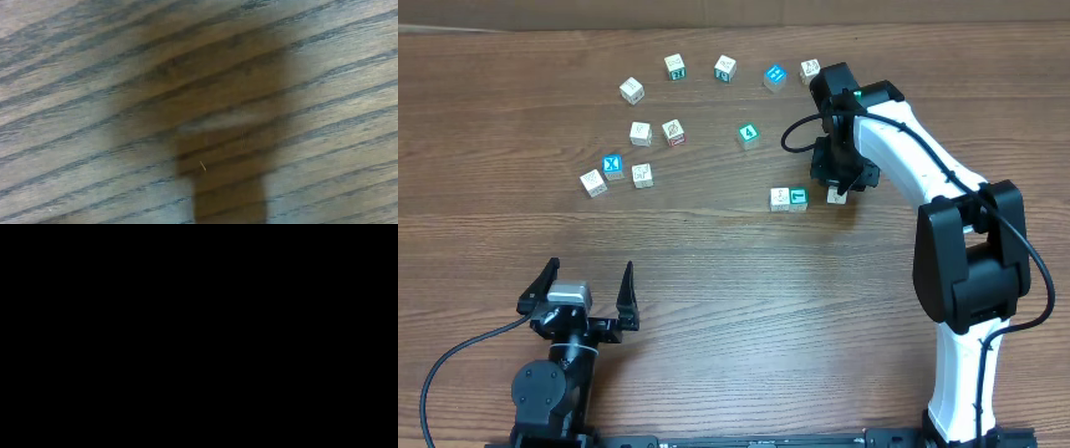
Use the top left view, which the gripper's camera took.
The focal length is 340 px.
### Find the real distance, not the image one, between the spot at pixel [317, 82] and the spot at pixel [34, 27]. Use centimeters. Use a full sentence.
A string stretched from the spot at pixel [317, 82] to the spot at pixel [34, 27] would measure 8.7 cm.

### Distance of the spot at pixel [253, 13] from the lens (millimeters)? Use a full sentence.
The spot at pixel [253, 13] is at a depth of 101 mm.

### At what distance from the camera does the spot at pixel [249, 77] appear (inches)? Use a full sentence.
Measured from the camera, the spot at pixel [249, 77] is 4.2 in away.

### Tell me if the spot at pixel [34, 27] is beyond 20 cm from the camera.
No.

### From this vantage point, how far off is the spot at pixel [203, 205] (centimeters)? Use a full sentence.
The spot at pixel [203, 205] has a depth from the camera of 11.8 cm.

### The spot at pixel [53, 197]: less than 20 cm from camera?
Yes.

